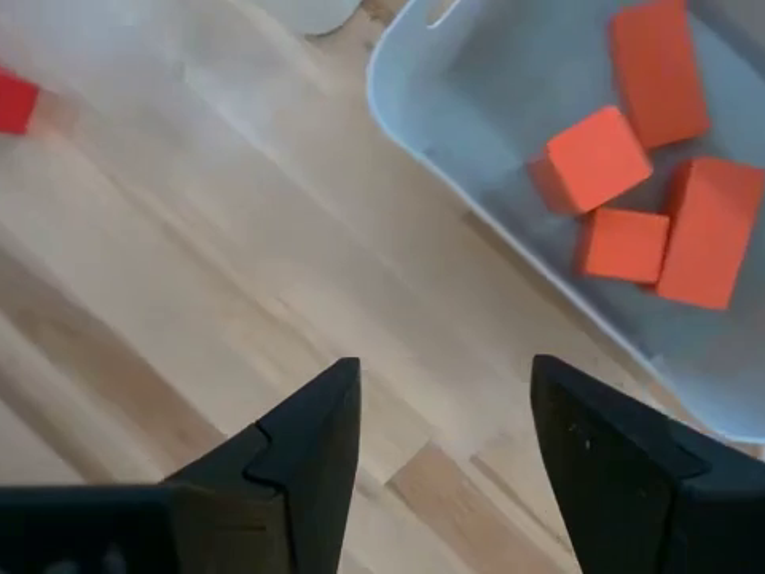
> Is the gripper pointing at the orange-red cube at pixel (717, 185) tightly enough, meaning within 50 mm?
No.
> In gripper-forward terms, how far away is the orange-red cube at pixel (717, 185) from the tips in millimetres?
116 mm.
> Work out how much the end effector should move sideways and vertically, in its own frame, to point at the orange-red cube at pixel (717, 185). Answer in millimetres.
Right: 119 mm, then up: 22 mm.
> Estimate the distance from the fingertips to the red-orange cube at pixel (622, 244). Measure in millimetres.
142 mm.
